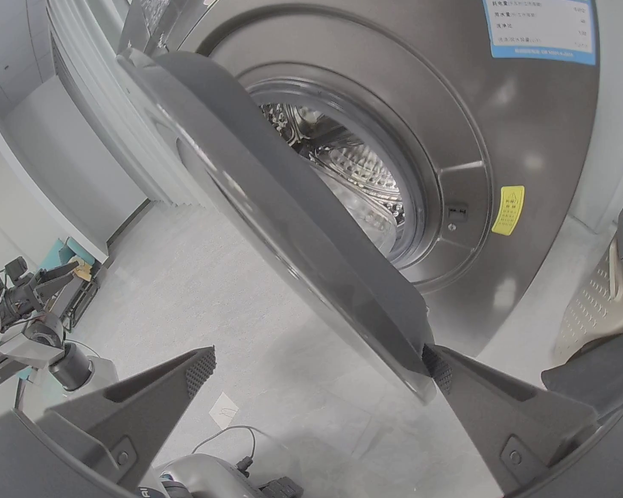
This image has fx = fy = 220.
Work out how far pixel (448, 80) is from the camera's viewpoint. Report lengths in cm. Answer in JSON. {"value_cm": 10.1}
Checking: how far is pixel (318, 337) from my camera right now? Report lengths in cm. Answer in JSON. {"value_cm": 66.5}
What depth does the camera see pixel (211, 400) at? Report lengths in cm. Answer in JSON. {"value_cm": 64.7}
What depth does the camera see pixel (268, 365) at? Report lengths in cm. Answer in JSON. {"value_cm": 66.5}
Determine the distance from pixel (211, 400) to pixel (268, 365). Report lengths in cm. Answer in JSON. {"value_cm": 25.8}
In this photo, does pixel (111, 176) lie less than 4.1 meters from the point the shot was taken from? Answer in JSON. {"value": true}
